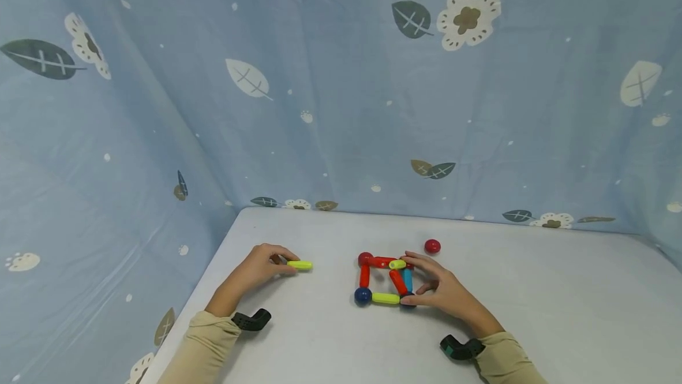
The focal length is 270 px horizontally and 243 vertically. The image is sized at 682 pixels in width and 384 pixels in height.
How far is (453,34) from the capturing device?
14.44 inches

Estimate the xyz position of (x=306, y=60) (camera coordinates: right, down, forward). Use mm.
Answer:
(-54, -227, 413)

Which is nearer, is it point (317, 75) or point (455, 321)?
point (317, 75)

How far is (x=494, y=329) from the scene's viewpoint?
1.382 feet

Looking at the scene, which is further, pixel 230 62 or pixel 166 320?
pixel 166 320

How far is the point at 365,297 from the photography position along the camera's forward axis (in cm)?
50.8

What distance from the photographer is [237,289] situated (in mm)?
455

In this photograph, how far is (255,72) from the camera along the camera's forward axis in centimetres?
45.0

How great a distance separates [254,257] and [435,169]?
0.399m

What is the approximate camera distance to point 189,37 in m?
0.423

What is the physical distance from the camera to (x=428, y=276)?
0.553 meters

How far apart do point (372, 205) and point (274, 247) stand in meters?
0.257

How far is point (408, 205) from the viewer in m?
0.639

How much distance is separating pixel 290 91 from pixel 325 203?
1.050 feet

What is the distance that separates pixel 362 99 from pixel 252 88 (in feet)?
0.644

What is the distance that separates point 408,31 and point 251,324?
1.804 ft

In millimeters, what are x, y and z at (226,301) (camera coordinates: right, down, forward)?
(-185, 196, 440)

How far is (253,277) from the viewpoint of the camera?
18.80 inches

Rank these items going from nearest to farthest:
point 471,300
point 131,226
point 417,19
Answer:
point 417,19 < point 131,226 < point 471,300

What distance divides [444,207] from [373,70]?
0.393m

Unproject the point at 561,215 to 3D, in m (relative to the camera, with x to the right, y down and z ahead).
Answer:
(0.516, 0.062, 0.619)

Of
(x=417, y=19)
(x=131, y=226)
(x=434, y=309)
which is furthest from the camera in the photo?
(x=434, y=309)

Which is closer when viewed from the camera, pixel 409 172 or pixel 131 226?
pixel 131 226
